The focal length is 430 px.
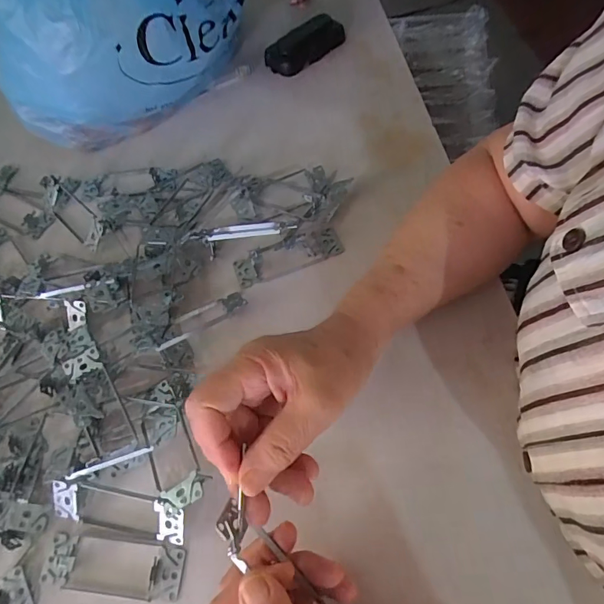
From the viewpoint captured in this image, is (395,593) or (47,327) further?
(47,327)

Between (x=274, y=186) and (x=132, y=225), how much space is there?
159 millimetres

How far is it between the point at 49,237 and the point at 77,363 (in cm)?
17.2

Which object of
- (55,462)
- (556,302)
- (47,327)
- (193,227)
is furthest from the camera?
(193,227)

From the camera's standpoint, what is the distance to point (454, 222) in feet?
1.131

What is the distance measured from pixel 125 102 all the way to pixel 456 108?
65.5 centimetres

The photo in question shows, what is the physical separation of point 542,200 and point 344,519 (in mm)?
284

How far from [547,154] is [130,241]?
0.397 meters

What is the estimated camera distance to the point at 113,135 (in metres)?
0.508

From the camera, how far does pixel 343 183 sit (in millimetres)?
456

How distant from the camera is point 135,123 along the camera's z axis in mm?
515

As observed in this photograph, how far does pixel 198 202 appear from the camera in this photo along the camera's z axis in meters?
0.477

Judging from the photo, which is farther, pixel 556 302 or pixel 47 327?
pixel 47 327

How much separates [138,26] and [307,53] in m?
0.243

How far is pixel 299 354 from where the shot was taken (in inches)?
10.87

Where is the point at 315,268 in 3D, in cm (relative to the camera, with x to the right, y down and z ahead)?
(1.3, -3.4, 42.8)

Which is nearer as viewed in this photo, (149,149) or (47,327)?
(47,327)

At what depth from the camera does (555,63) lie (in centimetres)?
30.8

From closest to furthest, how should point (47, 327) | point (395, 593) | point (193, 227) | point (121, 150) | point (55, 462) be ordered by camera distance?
point (395, 593)
point (55, 462)
point (47, 327)
point (193, 227)
point (121, 150)

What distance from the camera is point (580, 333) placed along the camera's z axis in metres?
0.232

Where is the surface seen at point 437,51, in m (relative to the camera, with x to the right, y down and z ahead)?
(0.309, -0.568, 0.979)

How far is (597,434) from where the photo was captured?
22.7 cm

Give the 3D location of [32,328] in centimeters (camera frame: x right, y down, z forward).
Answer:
(-25.0, 2.5, 40.0)
